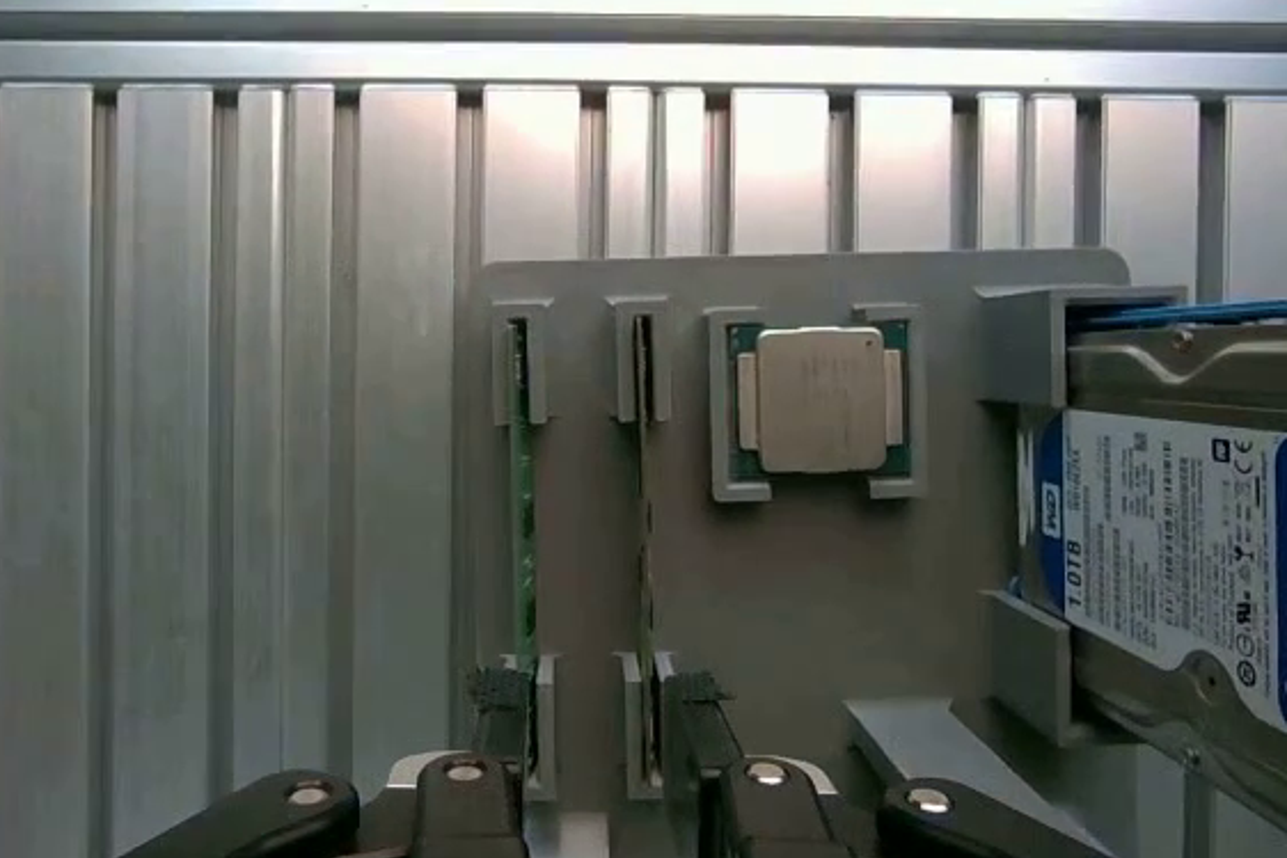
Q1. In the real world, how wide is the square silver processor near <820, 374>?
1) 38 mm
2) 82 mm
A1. 1

